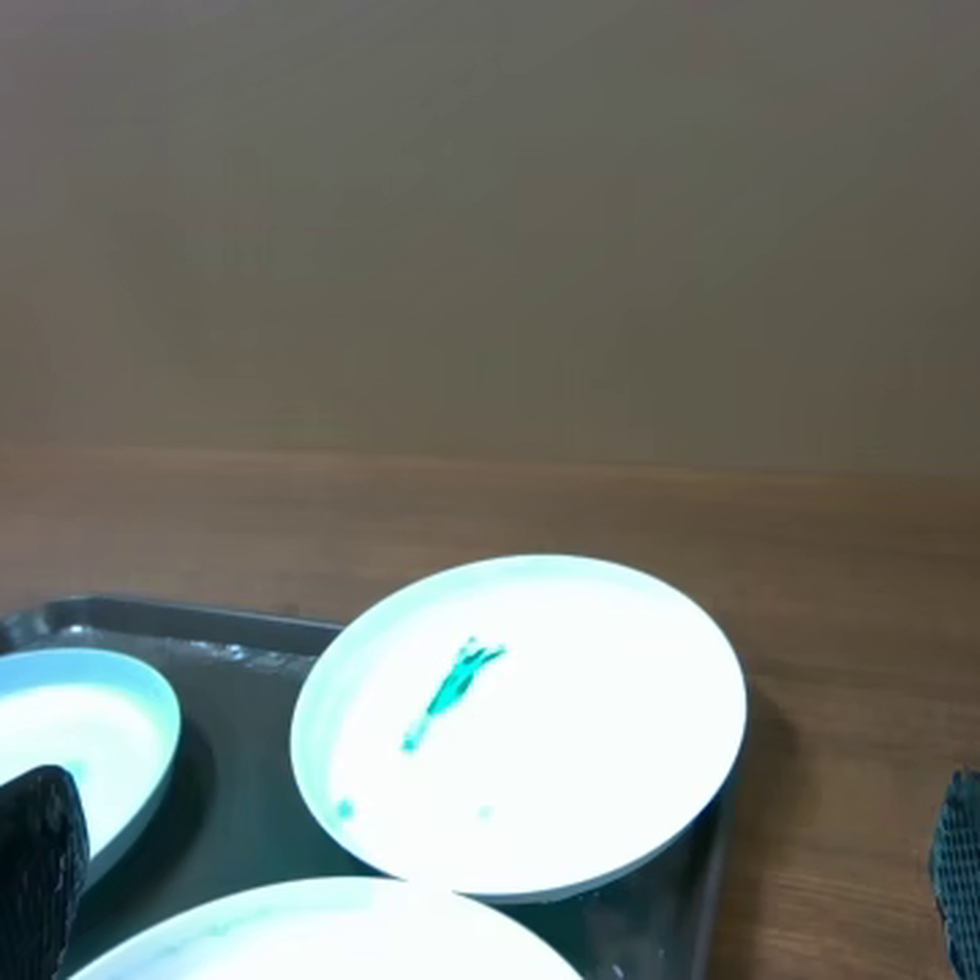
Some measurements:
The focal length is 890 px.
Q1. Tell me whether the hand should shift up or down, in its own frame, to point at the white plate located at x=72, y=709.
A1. Down.

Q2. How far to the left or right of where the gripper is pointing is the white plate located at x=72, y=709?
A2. Left: 21.2 cm.

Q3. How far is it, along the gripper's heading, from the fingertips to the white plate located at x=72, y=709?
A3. 26.6 cm.

